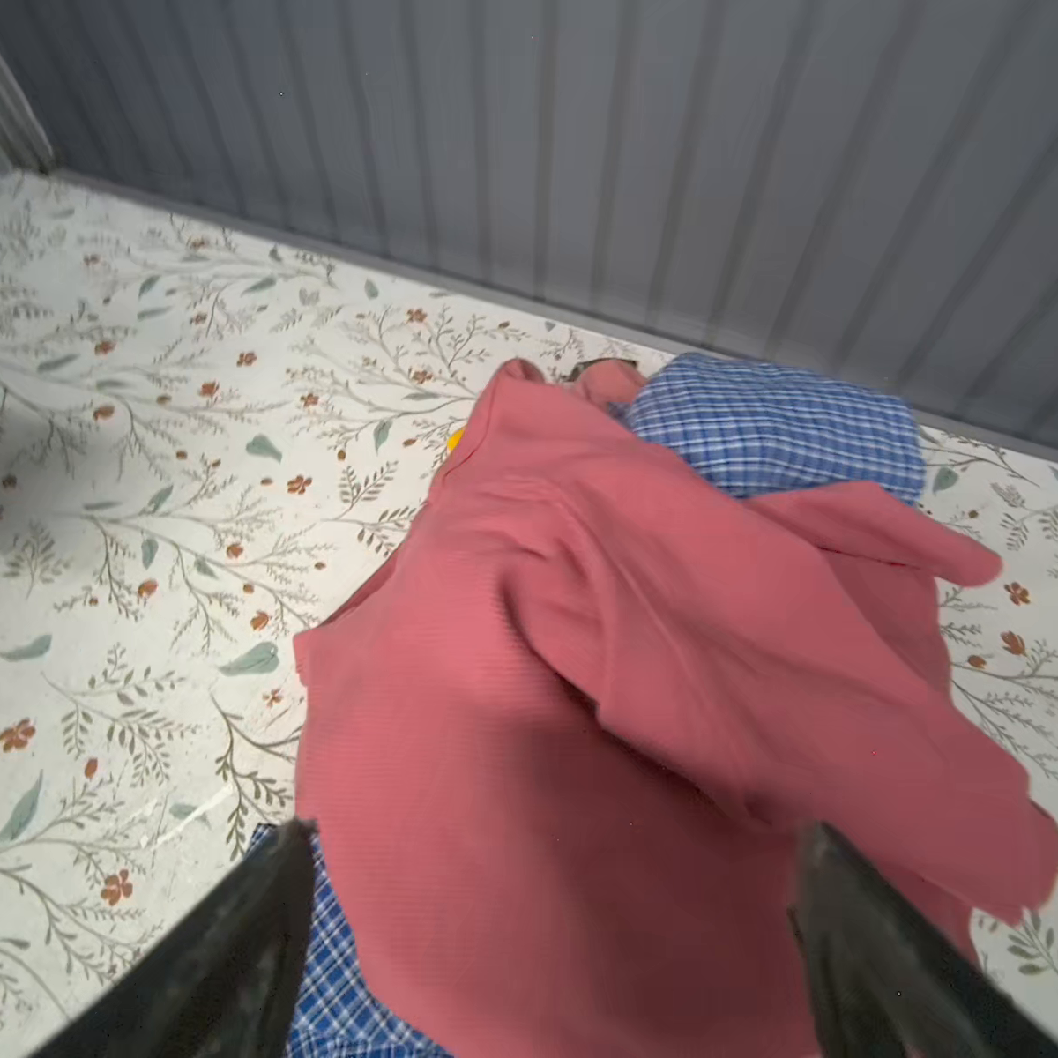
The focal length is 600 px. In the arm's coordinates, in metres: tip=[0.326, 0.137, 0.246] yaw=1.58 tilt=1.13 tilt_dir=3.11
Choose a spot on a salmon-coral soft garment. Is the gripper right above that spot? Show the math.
Salmon-coral soft garment: at (567, 642)
Going straight down, the gripper lands at: (516, 959)
Gap right in the image ~ 0.006 m
Gap up in the image ~ 0.054 m
Image right, in the arm's axes = (cos(yaw), sin(yaw)) = (cos(1.58), sin(1.58)) = (-0.009, 1.000)
Image up, in the arm's axes = (-sin(yaw), cos(yaw)) = (-1.000, -0.009)
Move = gap right * image right + gap up * image up = 0.006 * (-0.009, 1.000) + 0.054 * (-1.000, -0.009) = (-0.054, 0.006) m
Target = tip + move = (0.326, 0.137) + (-0.054, 0.006) = (0.272, 0.143) m
Distance to move = sqrt((-0.054)**2 + 0.006**2) = 0.054 m
Lined up (within 0.02 m)? 0.054 >= 0.02, so no
